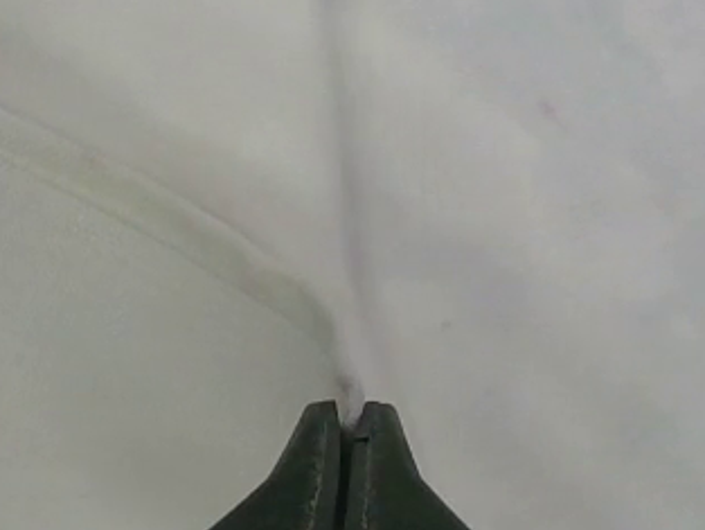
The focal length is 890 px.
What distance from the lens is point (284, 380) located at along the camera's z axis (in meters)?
0.207

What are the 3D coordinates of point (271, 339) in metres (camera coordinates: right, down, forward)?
(-0.019, 0.017, 0.207)

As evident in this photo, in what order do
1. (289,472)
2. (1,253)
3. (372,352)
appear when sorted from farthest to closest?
(372,352) → (1,253) → (289,472)

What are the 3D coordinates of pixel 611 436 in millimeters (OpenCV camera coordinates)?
(71, 47, 239)

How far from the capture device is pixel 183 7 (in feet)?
0.635

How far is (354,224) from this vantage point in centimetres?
21.1

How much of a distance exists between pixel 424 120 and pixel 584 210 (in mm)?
48

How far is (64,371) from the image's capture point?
0.205 metres

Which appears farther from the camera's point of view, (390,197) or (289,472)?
(390,197)

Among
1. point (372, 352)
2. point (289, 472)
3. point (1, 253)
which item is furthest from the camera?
point (372, 352)

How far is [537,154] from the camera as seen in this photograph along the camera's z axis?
0.708 ft

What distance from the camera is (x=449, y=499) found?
23.4 cm

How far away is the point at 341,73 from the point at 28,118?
68mm

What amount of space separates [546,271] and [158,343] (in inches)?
3.81

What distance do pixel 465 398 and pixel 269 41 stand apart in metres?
0.101

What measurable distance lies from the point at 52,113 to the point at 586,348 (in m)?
0.142

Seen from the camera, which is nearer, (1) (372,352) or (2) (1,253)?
(2) (1,253)

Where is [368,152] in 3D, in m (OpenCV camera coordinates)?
(0.004, -0.026, 0.208)

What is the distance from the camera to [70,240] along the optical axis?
199mm

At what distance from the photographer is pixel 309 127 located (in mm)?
204

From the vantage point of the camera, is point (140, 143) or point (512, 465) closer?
point (140, 143)

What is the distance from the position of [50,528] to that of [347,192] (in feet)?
0.356

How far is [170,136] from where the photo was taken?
20.0 centimetres
